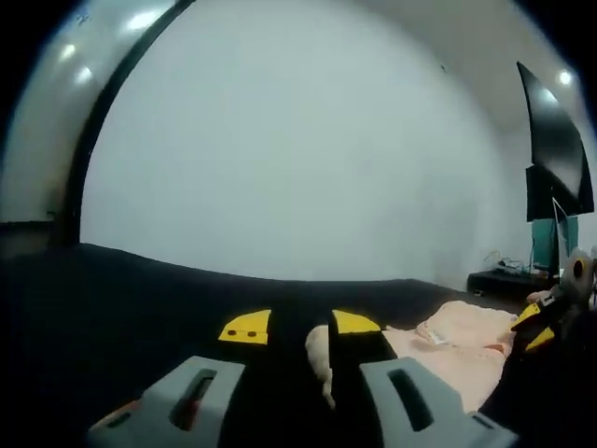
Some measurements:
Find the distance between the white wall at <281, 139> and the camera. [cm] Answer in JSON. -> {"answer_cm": 50.6}
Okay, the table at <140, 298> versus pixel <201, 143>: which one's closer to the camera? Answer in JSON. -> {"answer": "table at <140, 298>"}
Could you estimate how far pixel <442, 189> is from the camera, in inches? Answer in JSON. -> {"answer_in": 29.6}
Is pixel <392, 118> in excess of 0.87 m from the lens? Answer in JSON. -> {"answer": false}
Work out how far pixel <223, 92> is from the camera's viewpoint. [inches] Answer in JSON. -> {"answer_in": 17.2}
